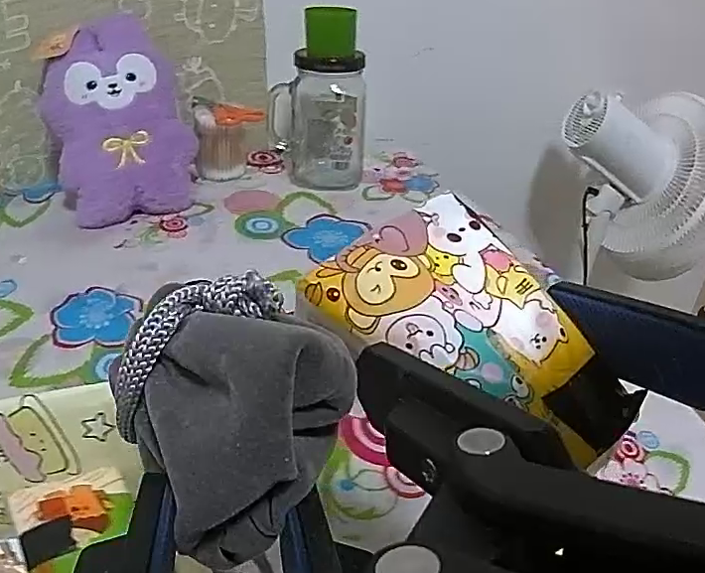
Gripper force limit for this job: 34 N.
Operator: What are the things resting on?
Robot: A table with a floral cover
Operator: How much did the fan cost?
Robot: I can't tell the fan's price from a photo.
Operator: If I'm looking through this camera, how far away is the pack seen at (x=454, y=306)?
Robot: 0.134 m.
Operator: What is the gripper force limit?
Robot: 34 N
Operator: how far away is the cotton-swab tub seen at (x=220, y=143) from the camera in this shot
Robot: 0.633 m.
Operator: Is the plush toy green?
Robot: No, it's purple
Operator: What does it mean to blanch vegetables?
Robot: Boil briefly, then cool in ice water
